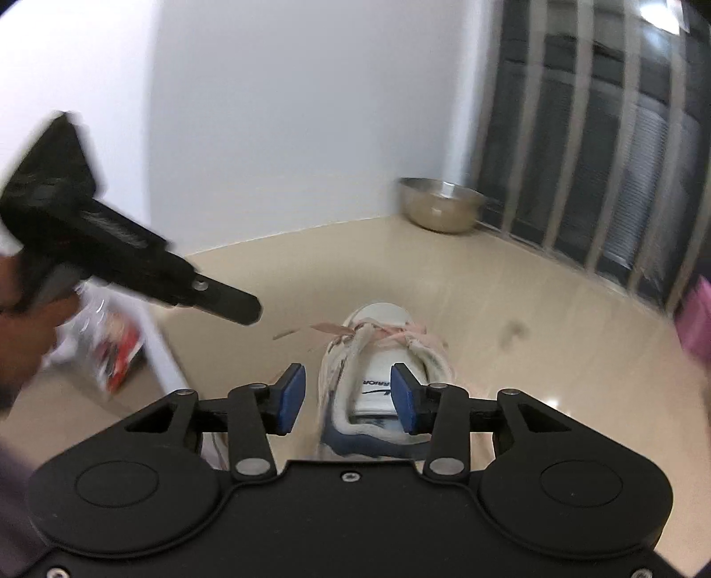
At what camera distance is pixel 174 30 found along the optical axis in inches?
12.58

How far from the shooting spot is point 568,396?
30.3 cm

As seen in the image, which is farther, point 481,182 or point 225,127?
point 481,182

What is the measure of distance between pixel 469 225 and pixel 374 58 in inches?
17.80

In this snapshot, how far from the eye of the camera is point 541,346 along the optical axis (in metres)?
0.392

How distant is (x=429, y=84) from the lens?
2.437 ft

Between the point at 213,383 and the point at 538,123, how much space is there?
89.7 cm

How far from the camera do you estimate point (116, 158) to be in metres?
0.413

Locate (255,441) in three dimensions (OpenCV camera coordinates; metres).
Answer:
(-0.020, 0.033, 0.065)

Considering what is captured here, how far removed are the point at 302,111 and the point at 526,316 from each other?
52.9 cm

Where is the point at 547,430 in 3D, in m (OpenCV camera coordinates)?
(0.051, 0.036, 0.068)

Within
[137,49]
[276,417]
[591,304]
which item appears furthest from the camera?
[591,304]

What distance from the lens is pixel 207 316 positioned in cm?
37.5

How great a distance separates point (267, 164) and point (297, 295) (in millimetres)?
273

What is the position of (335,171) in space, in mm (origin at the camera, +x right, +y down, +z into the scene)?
(-26, -252, 672)

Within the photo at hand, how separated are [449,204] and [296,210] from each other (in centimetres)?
34.4

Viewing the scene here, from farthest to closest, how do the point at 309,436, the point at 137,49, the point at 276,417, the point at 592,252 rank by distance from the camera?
1. the point at 592,252
2. the point at 137,49
3. the point at 309,436
4. the point at 276,417

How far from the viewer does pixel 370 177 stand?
2.471ft

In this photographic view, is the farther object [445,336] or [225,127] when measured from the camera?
[225,127]

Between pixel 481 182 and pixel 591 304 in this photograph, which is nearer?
pixel 591 304

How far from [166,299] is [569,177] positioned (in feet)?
2.823

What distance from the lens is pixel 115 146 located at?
403mm

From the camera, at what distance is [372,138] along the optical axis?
0.703m
